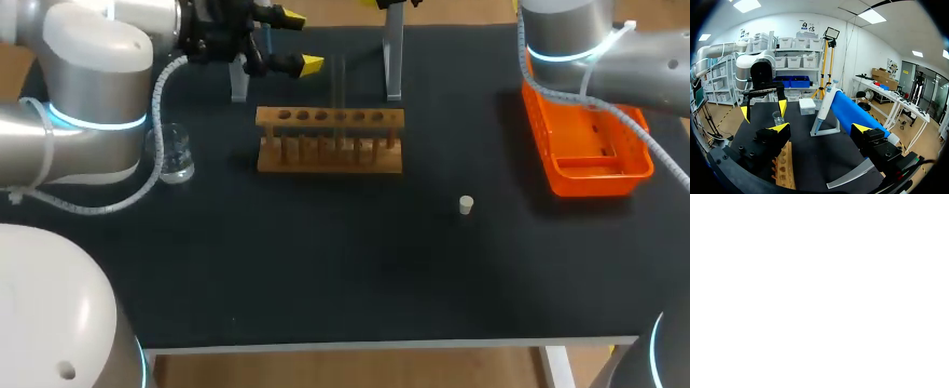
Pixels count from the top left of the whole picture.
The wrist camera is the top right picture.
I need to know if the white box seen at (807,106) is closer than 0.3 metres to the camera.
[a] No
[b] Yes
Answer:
a
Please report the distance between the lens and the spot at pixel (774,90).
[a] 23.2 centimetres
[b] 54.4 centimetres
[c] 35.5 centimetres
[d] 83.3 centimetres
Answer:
a
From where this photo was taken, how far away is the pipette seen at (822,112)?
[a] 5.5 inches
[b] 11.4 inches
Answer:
b
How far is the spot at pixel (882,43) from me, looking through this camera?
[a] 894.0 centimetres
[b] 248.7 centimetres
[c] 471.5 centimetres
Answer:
b
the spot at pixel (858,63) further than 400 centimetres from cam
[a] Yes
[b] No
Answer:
b
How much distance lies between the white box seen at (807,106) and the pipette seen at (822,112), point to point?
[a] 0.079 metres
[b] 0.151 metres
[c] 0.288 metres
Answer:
c
